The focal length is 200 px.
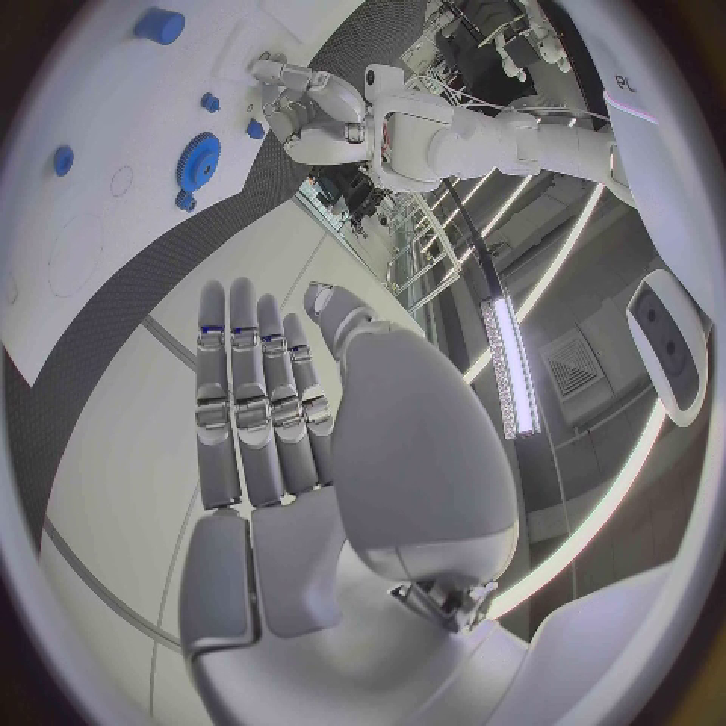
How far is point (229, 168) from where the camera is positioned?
0.213 meters

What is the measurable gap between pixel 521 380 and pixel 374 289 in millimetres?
964

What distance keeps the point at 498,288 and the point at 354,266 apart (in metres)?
0.877

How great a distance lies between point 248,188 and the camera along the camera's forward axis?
315 mm

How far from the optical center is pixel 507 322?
570 mm

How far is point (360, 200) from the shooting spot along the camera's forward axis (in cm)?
173.8

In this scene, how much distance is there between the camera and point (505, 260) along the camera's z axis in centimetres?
267.6

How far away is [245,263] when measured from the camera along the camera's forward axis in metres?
1.045

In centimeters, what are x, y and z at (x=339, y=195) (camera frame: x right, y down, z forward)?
(-15.8, -126.2, 168.3)

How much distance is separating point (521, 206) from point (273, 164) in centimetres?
404.0

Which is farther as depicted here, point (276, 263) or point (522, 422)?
point (276, 263)

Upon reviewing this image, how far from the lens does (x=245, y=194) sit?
1.056ft

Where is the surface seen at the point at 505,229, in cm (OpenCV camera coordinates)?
(254.9, -183.8, 266.6)

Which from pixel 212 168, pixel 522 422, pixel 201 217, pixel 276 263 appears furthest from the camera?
pixel 276 263

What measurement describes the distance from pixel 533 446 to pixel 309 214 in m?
2.924

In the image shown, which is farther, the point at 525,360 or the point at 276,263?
the point at 276,263

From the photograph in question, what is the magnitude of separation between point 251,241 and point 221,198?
922 mm

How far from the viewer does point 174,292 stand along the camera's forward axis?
822 millimetres

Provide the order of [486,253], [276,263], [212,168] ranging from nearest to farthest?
1. [212,168]
2. [486,253]
3. [276,263]

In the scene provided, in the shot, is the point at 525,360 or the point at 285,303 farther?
the point at 285,303

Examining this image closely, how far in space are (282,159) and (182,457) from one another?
3.882ft

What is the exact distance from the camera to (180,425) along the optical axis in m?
0.847

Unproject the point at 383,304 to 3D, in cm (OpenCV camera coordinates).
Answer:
(17.7, -30.8, 131.5)
